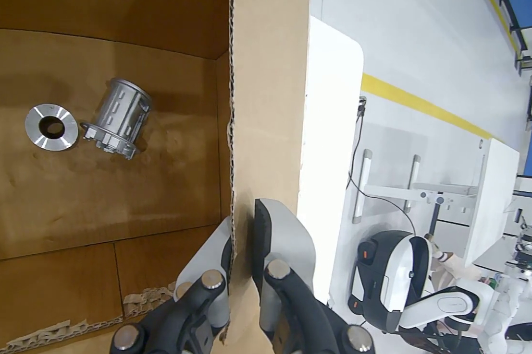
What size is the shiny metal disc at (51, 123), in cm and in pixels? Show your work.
Actual span ≈ 4.5 cm
Edge pixels: (51, 103), (51, 150)
Span in the image = 150 - 103 = 47 px
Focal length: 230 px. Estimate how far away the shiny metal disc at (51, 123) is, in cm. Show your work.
Distance = focal length * actual span / span in the image = 230 * 4.5 / 47 = 22.0 cm
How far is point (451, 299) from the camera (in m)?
1.148
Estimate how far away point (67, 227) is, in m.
0.246
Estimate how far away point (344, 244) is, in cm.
147.2
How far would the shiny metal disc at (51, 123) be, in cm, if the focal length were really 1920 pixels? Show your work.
Distance = focal length * actual span / span in the image = 1920 * 4.5 / 47 = 183.8 cm
